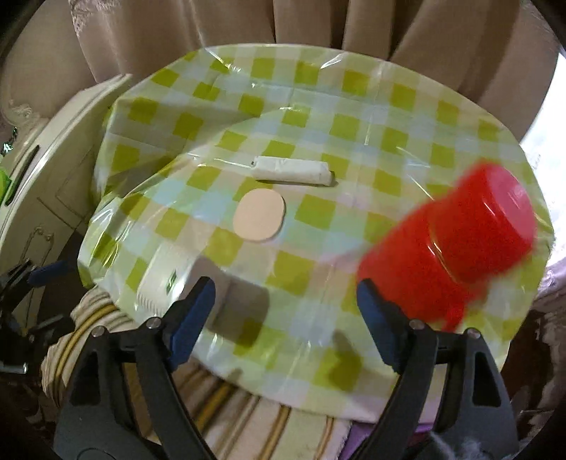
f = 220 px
<question>What is the depth value of the surface at (x=161, y=316)? I need it in centimeters.</question>
<answer>17.3</answer>
<question>Guess how far the bench at (x=389, y=117) is from the lens. I need it in centimeters.</question>
<answer>39.4</answer>
<question>How far away does the white rolled cloth at (x=292, y=172) sit from the point where this was shot? I need it in centimeters.</question>
<answer>36.1</answer>
<question>Is the flask at (x=456, y=244) nearer than 6cm to the camera or not? Answer yes or no.</question>
<answer>no</answer>
<question>Is the camera more than 30cm away from the surface at (x=233, y=174)? Answer yes or no.</question>
<answer>yes</answer>
